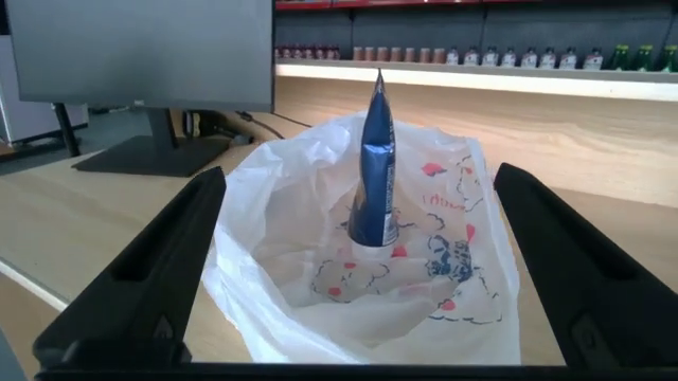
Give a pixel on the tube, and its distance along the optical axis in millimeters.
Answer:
[377, 159], 308 millimeters

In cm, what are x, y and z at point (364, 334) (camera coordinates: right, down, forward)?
(2.0, 11.0, 26.5)

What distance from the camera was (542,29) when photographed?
5.316 feet

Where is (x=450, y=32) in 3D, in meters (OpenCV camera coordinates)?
(0.573, -0.820, 1.783)

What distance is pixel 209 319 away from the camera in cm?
30.1

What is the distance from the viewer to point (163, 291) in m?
0.075

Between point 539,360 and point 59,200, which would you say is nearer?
point 539,360

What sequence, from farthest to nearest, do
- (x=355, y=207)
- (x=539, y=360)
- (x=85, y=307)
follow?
(x=355, y=207), (x=539, y=360), (x=85, y=307)

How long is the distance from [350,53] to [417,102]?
1543 millimetres

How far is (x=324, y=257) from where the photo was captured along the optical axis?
37.9 cm

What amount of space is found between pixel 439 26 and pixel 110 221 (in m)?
1.801

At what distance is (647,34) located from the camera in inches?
57.82

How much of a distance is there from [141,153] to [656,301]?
0.784 metres

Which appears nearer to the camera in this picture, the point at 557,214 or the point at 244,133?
the point at 557,214

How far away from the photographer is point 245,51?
585 millimetres

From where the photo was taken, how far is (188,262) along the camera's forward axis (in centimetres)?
8.7

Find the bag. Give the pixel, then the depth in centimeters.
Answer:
[286, 264], 35.4 centimeters

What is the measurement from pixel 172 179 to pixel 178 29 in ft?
0.870

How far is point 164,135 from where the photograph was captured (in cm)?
69.1
